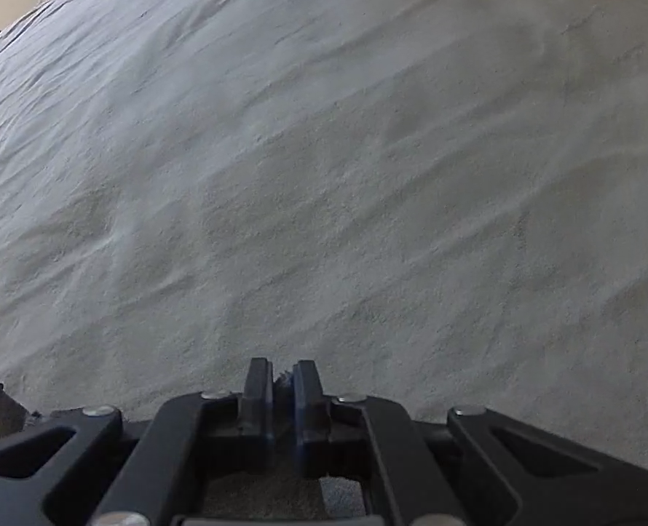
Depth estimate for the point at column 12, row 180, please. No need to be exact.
Approximately 42 cm.
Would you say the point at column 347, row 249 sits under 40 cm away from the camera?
Yes.
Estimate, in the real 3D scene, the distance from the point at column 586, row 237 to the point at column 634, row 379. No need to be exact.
Approximately 6 cm.
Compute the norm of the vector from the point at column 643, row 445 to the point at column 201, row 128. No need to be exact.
Approximately 30 cm.
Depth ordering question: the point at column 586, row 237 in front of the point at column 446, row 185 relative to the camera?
Yes.
